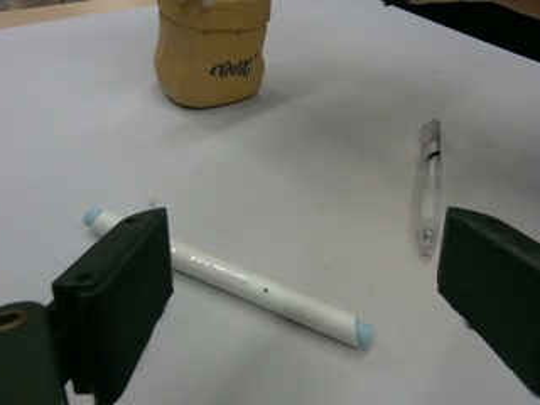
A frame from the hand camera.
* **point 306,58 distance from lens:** 37.2 centimeters.
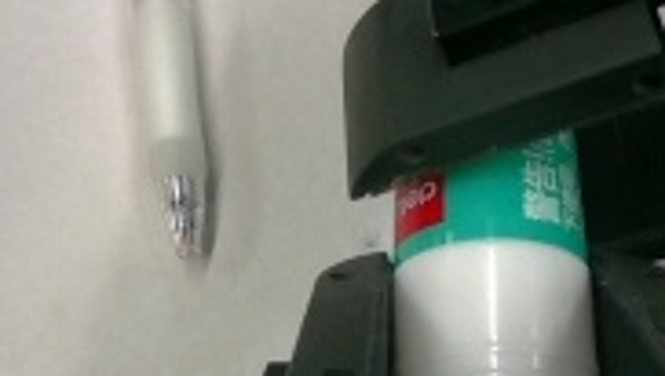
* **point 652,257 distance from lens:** 11.1 centimeters.
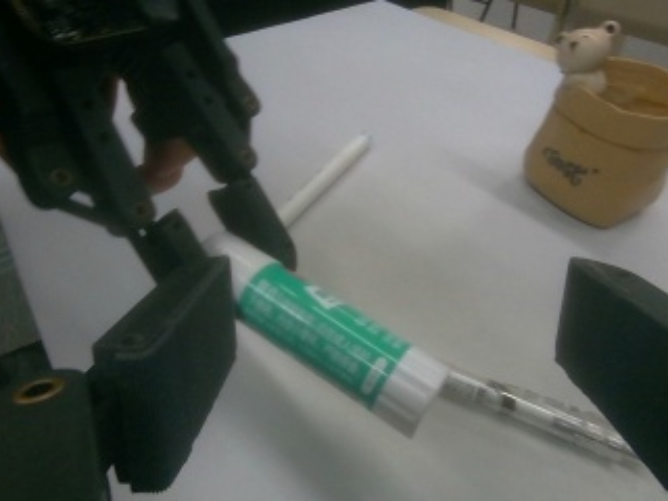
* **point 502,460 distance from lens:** 17.9 centimeters.
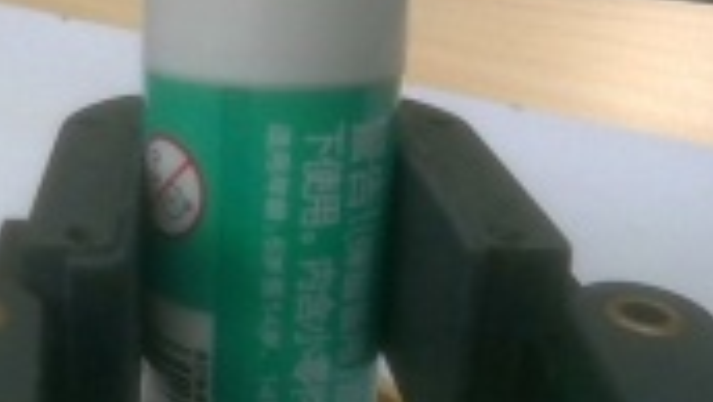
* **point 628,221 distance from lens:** 27.3 centimeters.
